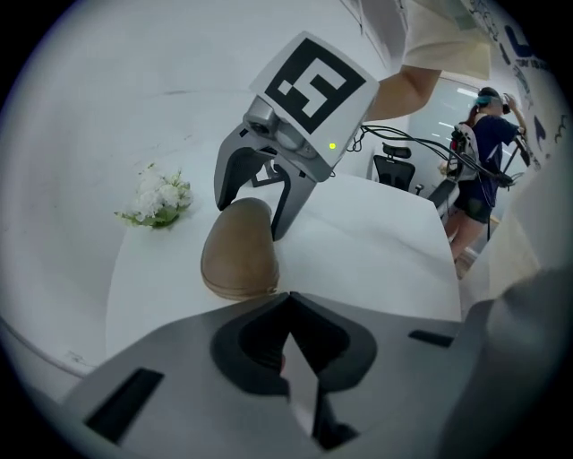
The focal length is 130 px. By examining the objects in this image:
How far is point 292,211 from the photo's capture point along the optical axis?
155 mm

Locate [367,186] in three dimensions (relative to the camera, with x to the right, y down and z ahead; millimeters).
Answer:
(334, -176, 501)

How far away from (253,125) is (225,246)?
115 millimetres

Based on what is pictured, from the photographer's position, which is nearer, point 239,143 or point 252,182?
point 239,143

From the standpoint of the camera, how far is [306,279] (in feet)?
0.492

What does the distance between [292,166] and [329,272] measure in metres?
0.131

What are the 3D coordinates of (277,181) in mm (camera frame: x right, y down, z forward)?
(-35, -178, 488)

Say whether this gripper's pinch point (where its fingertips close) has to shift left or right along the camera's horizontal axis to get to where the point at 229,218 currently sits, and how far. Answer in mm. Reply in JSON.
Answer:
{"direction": "left", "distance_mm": 72}

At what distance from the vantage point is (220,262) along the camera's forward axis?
4.59 inches

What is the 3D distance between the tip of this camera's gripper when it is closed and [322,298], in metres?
0.049

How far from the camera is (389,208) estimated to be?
0.334m

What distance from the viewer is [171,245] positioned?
188mm

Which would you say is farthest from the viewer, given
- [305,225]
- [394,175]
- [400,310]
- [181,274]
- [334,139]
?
[394,175]

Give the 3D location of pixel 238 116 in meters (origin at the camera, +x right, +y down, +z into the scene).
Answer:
(-0.157, -0.362, 0.347)

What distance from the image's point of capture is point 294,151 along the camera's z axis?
0.387ft

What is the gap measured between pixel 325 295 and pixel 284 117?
0.169m

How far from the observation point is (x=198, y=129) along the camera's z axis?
291mm

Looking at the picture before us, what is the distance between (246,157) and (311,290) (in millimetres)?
177

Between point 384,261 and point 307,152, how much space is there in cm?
18.0

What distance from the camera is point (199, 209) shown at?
296mm

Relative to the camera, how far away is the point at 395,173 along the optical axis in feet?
4.674

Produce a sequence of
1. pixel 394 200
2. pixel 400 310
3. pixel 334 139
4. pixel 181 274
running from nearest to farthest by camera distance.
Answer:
pixel 334 139
pixel 400 310
pixel 181 274
pixel 394 200

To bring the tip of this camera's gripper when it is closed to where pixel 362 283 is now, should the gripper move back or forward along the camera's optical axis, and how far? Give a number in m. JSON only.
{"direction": "forward", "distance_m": 0.033}

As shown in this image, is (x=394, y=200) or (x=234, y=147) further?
(x=394, y=200)

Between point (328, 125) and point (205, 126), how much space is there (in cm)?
41.2

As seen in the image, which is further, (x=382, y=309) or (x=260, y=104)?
(x=382, y=309)

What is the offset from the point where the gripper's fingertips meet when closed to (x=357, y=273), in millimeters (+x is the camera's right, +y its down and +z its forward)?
(81, 3, 45)
